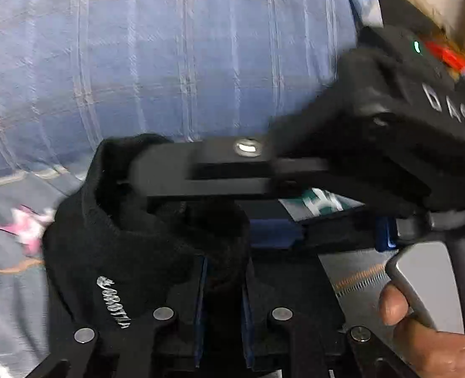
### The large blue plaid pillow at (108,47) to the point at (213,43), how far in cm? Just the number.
15.8

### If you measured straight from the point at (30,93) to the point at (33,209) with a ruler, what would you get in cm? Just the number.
17.5

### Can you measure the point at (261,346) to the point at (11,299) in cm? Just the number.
23.9

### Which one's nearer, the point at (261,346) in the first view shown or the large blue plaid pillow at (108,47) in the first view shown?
point at (261,346) in the first view shown

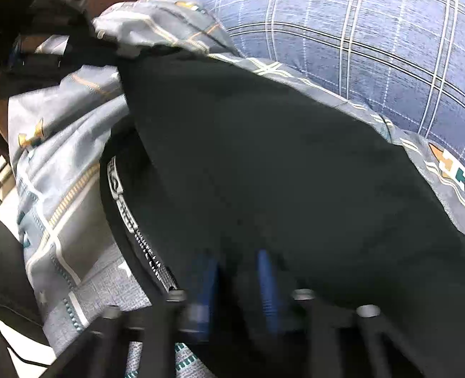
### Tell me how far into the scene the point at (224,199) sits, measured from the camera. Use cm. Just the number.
12.2

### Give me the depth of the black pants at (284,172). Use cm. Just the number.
12.3

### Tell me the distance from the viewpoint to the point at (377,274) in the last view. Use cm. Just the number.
9.6

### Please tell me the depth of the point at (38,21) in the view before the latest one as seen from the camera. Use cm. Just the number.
23.3

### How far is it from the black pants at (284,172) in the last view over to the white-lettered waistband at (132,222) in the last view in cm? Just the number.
10.4

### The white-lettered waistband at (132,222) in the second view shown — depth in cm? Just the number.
13.7

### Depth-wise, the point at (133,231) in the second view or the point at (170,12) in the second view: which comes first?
point at (133,231) in the second view

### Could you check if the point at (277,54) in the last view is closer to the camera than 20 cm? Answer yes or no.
no

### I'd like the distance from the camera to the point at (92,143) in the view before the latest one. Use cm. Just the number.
35.6

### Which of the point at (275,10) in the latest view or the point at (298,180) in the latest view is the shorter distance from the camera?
point at (298,180) in the latest view

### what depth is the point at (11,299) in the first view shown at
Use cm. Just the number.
15.8

